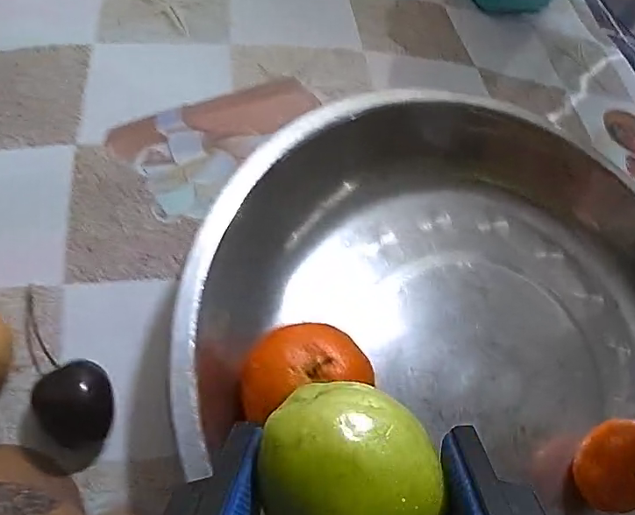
What's the straight distance from the point at (417, 450) over to the point at (39, 433)?
a: 0.525 m
b: 1.081 m
c: 0.255 m
d: 0.124 m
d
The point at (367, 95) is how far from the camera?
a: 0.048 m
b: 0.098 m
c: 0.203 m
c
please estimate depth for the point at (55, 179)
a: 0.136 m
b: 0.384 m
c: 0.192 m
d: 0.272 m
c
Compute the depth of the point at (22, 453) in camera coordinates.
a: 0.020 m
b: 0.075 m
c: 0.146 m
d: 0.039 m
c
between the point at (417, 450) and the point at (39, 433) which is further from camera
a: the point at (417, 450)
b: the point at (39, 433)
b
From the camera's viewpoint, is the point at (461, 72) closer in than the point at (469, 194)?
a: No
b: Yes
a
Estimate the real-world distance between the point at (55, 179) and the point at (461, 72).
a: 0.314 m
b: 0.472 m
c: 0.139 m
d: 0.209 m
d
